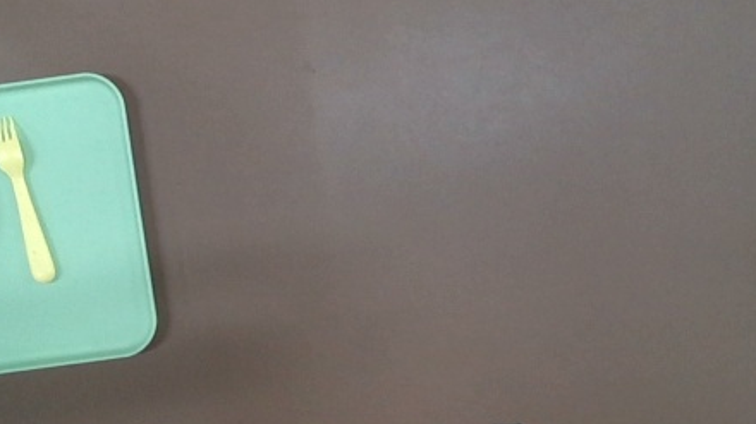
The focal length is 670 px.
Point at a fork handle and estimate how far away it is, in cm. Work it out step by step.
Position in the image: (40, 261)
Endpoints: (20, 178), (46, 281)
Size in the image = √((46 − 20)² + (281 − 178)²) = 106 px
Actual size ≈ 10.0 cm
Distance from the camera = focal length × actual size ÷ size in the image = 670 × 10.0 ÷ 106 = 63.2 cm
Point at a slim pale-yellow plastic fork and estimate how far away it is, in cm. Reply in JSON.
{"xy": [6, 141], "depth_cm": 61.5}
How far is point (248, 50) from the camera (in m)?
0.618
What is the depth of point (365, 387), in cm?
63.7
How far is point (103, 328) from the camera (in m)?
0.629
